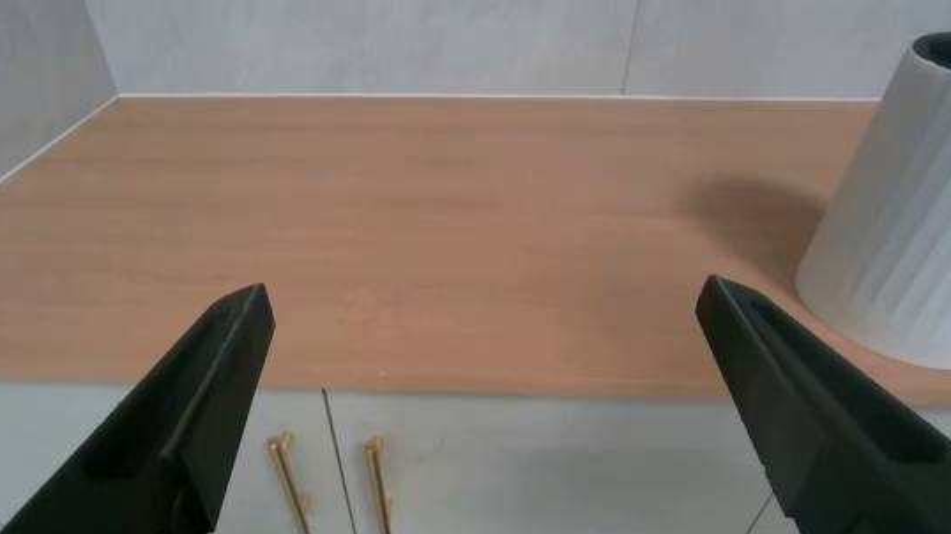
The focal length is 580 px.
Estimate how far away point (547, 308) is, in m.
0.500
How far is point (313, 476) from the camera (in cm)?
56.3
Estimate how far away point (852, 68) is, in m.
0.883
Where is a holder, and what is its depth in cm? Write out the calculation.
Location: (925, 213)
Endpoints: (904, 55), (904, 361)
Size in pixels = 361 - 55 = 306 px
Actual size ≈ 22.7 cm
Distance = focal length · actual size / size in pixels = 580 · 22.7 / 306 = 43.0 cm
